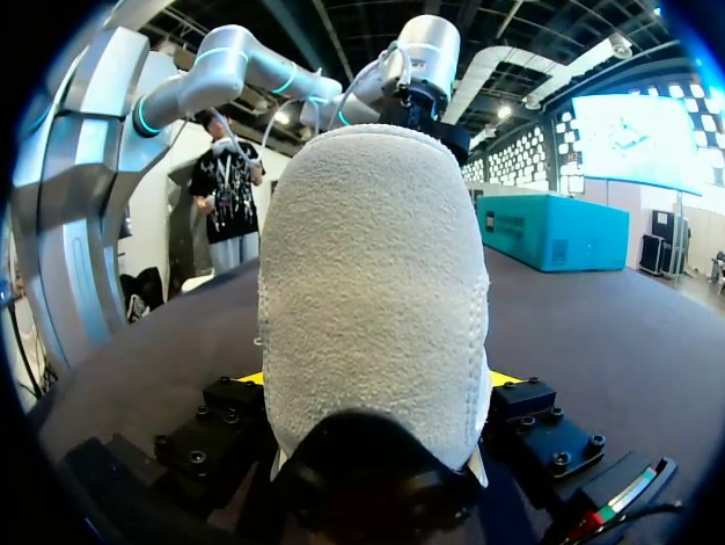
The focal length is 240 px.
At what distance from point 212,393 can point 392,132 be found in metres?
0.103

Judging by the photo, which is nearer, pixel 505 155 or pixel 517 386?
pixel 517 386

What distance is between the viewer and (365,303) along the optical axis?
0.053 metres

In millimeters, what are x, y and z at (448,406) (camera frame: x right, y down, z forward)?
(20, 32, 50)

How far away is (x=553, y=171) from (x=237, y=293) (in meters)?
6.663

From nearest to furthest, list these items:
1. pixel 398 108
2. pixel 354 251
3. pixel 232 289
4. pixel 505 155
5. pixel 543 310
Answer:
pixel 354 251, pixel 543 310, pixel 398 108, pixel 232 289, pixel 505 155

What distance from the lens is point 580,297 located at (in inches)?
9.14

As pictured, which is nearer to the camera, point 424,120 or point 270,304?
point 270,304

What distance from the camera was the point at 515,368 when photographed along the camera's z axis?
0.461 feet

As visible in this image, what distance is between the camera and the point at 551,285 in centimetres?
28.7

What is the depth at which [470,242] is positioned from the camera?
59mm

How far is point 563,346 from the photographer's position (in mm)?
149

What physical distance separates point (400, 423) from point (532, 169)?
7.062 meters

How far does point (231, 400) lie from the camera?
6.8 centimetres

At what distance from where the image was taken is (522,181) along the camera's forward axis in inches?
202.76

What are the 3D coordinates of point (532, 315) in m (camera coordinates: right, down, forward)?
(0.179, 0.046, 0.210)

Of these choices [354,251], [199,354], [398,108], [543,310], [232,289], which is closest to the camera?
[354,251]

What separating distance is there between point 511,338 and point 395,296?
0.183 meters

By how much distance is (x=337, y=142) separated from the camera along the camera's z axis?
0.197ft

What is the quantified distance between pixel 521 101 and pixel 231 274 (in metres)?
6.682

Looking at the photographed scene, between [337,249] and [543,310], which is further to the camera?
[543,310]

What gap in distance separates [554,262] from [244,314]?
49.5 centimetres

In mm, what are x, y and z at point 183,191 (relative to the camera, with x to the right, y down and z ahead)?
(-2081, -930, 2148)
